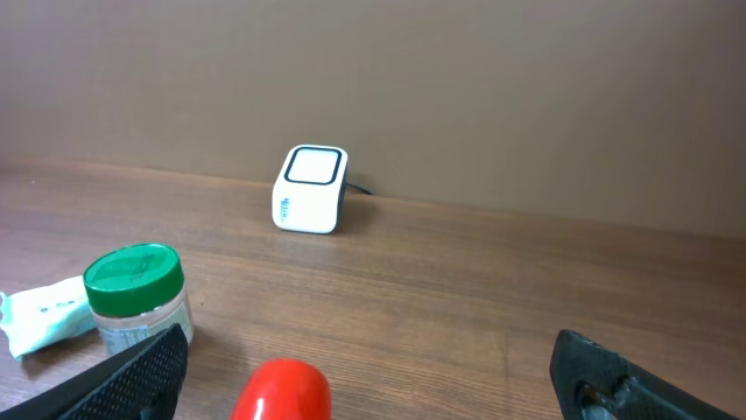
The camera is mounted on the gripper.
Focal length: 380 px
(1) how far ahead of the gripper tips is the small green-lidded jar at 133,279 along its axis
Options: 27 centimetres | 16 centimetres | 48 centimetres | 84 centimetres
Solution: 16 centimetres
(2) Looking at the gripper, is the small green-lidded jar at 133,279 off to its left or its right?
Options: left | right
Solution: left
